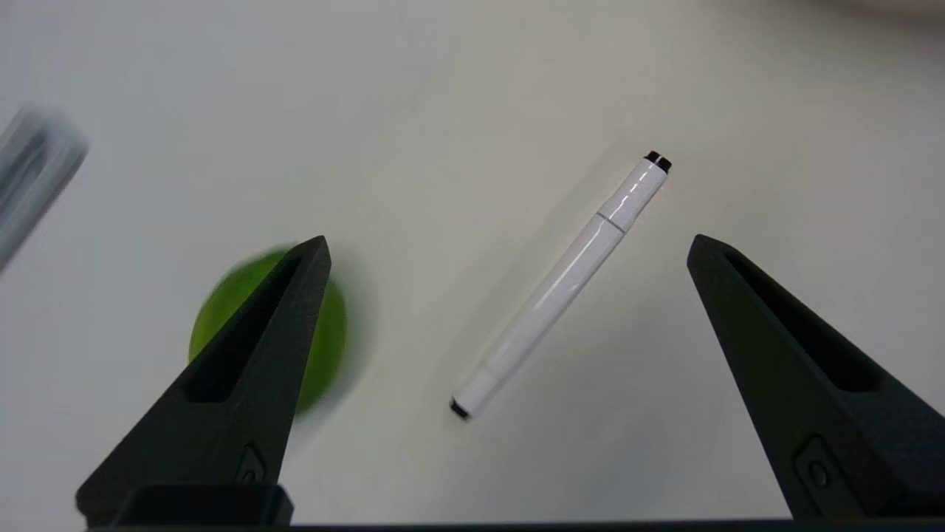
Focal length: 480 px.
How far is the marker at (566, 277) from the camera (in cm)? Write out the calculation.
True span ~ 16.0 cm
Opposite edges: (459, 415), (662, 157)
Span in pixels = sqrt((662 - 459)**2 + (415 - 157)**2) = 328 px
Distance from the camera = focal length * true span / span in pixels = 480 * 16.0 / 328 = 23.4 cm
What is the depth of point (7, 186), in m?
0.285
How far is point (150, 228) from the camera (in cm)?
28.0
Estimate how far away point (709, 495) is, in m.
0.221
